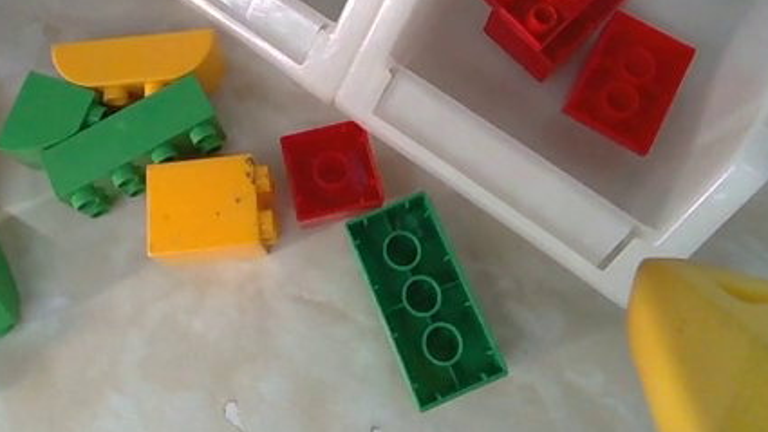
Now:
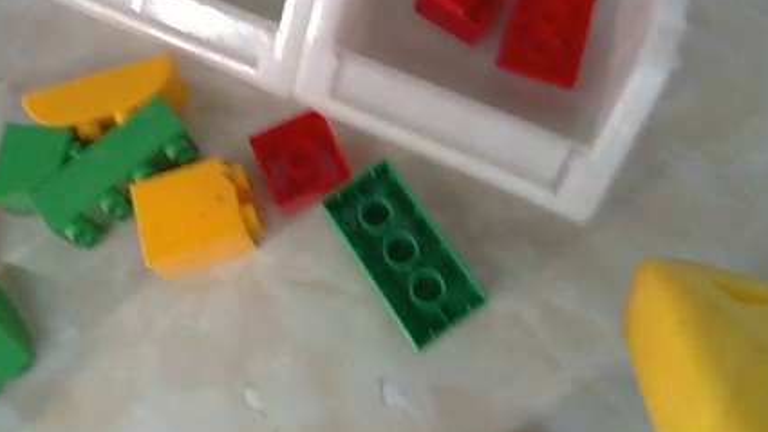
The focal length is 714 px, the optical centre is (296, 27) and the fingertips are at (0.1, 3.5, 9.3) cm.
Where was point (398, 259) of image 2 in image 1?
[417, 307]
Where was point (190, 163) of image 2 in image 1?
[214, 154]
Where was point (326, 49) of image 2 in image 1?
[379, 61]
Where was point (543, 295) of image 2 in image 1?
[566, 373]
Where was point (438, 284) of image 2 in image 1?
[455, 340]
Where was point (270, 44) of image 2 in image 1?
[320, 42]
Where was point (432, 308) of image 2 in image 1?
[444, 365]
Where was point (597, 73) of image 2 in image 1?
[677, 144]
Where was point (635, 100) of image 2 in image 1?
[720, 195]
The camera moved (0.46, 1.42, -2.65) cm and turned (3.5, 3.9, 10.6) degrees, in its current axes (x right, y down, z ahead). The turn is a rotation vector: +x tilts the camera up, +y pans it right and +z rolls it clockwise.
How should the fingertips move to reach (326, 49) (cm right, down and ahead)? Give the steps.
Same point in image 1: (379, 61)
Lens distortion: small
Without the rotation = (379, 61) rotated by (-3.5, -3.9, -10.6) degrees = (339, 93)
Disparity in y = 93 - 49 = 44 px
Pixels from centre = 93 - 27 = 66 px
Depth = (focal length * move down - pixels from centre * move ahead) / disparity = (714 * 1.42 - 66 * (-2.65)) / 44 = (1013.88 - (-174.9)) / 44 = 1188.78 / 44 = 27.0 cm
Right of the camera = (x - centre x) * depth / focal length = (326 - 296) * 27.0 / 714 = 1.1 cm
Down from the camera = (y - centre y) * depth / focal length = (49 - 27) * 27.0 / 714 = 0.8 cm
Offset = (right, down, depth) - fingertips = (1.1, 0.8, 27.0) - (0.1, 3.5, 9.3) = (1.0, -2.7, 17.7) cm
Is that point where the fingertips would close? no
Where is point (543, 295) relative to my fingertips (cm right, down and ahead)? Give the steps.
Same point in image 1: (566, 373)
Lens distortion: small
Without the rotation = (566, 373) rotated by (-3.5, -3.9, -10.6) degrees = (582, 366)
Disparity in y = 366 - 295 = 71 px
Pixels from centre = 366 - 27 = 339 px
Depth = (focal length * move down - pixels from centre * move ahead) / disparity = (714 * 1.42 - 339 * (-2.65)) / 71 = (1013.88 - (-898.35)) / 71 = 1912.23 / 71 = 26.9 cm
Right of the camera = (x - centre x) * depth / focal length = (543 - 296) * 26.9 / 714 = 9.3 cm
Down from the camera = (y - centre y) * depth / focal length = (295 - 27) * 26.9 / 714 = 10.1 cm
Offset = (right, down, depth) - fingertips = (9.3, 10.1, 26.9) - (0.1, 3.5, 9.3) = (9.2, 6.6, 17.6) cm
Is that point where the fingertips would close? no
